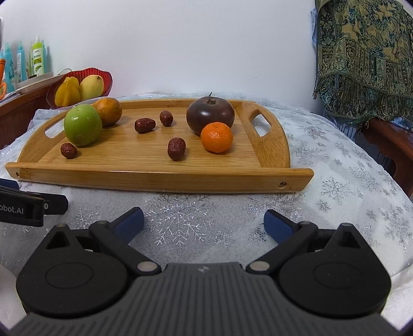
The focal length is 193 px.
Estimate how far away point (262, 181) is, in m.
0.17
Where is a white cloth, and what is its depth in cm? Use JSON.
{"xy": [335, 165], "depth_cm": 23.0}
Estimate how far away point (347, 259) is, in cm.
4.9
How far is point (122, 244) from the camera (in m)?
0.07
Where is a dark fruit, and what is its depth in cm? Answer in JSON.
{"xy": [211, 112], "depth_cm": 23.6}
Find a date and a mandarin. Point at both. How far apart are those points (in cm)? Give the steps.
Date: at (176, 149), depth ≈ 20.1 cm
Mandarin: at (216, 137), depth ≈ 20.9 cm
Offset across the image ≈ 4.5 cm
Depth offset = 20.9 - 20.1 = 0.8 cm
Straight-line distance = √(offset across the image² + depth offset²) = √(4.5² + 0.8²) = 4.6 cm
